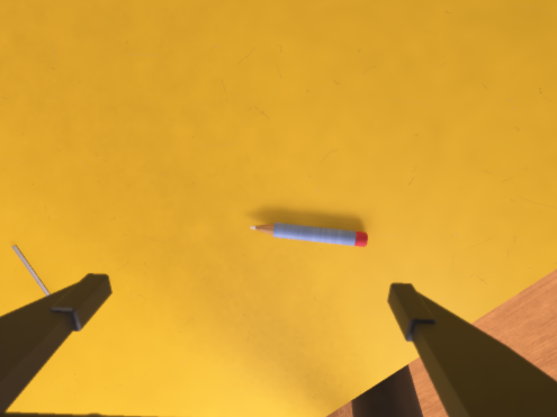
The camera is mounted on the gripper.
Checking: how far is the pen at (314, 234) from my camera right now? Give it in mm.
213 mm.
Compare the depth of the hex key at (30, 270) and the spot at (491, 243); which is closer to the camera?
The spot at (491, 243).
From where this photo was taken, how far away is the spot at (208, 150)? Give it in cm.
20.7 cm.
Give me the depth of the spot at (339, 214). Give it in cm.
21.5 cm.
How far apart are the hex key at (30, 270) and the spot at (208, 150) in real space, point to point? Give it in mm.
216 mm.
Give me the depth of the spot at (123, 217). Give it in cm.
24.1 cm.
